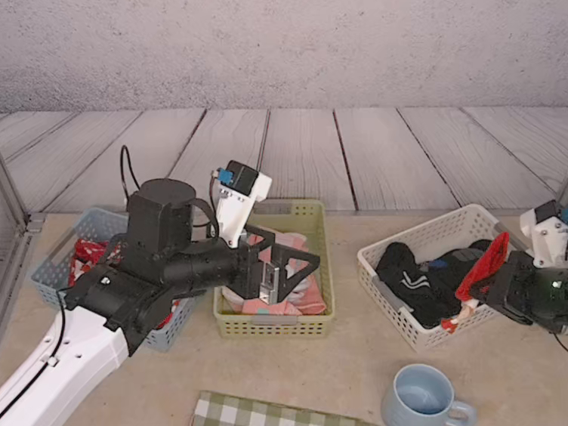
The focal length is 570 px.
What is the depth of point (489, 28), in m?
0.960
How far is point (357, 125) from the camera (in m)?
1.113
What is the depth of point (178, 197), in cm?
56.6
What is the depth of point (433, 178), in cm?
121.1
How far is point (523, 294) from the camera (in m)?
0.637
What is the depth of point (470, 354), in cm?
101.6
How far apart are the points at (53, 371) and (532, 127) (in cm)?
101.0
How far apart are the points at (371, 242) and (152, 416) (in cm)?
50.3
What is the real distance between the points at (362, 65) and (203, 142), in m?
0.339
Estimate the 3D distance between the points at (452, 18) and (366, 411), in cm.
66.8
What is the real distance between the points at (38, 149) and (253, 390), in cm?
64.2
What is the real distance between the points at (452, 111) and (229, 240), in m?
0.657
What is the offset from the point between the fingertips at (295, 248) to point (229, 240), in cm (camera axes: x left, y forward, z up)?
7.8, -7.5, 0.8
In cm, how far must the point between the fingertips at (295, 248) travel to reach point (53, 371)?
33.8
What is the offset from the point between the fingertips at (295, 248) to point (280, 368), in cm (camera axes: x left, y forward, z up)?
0.8, 28.1, -20.6
